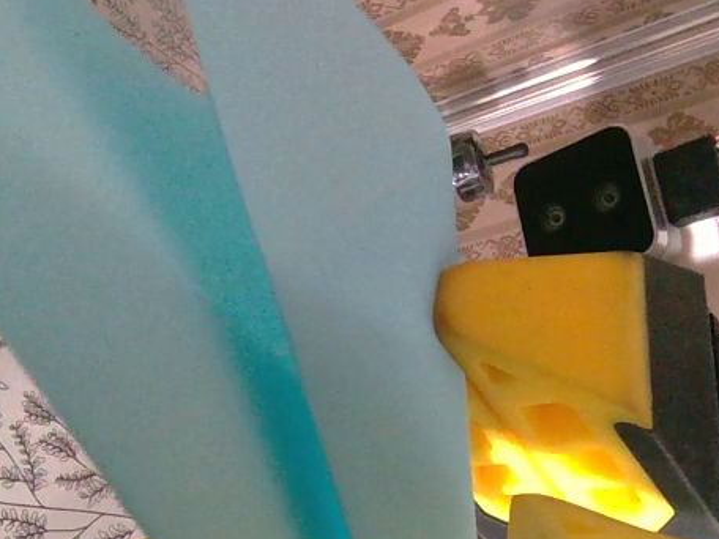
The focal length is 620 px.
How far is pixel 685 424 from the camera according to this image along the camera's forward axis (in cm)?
10.4

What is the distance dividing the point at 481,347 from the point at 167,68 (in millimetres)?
316

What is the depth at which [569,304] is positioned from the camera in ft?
0.35

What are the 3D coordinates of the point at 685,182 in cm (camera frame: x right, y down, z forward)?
(9.4, -2.5, 17.4)

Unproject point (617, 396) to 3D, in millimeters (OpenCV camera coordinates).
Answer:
(42, 21, 97)

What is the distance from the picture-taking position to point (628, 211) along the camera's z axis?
176 mm

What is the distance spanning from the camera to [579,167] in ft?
0.62

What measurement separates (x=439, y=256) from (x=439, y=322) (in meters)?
0.01

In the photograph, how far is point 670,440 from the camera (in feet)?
0.32

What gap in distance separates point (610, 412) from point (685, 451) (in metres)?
0.02

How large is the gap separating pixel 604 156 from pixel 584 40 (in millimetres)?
620

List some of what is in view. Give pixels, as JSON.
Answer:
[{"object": "paper", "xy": [188, 319]}]

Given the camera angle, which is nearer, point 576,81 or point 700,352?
point 700,352

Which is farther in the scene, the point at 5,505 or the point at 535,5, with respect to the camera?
the point at 535,5

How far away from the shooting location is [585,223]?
18.4cm

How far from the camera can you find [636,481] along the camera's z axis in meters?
0.10

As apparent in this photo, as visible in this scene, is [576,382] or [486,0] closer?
[576,382]

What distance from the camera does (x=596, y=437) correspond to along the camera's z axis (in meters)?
0.10
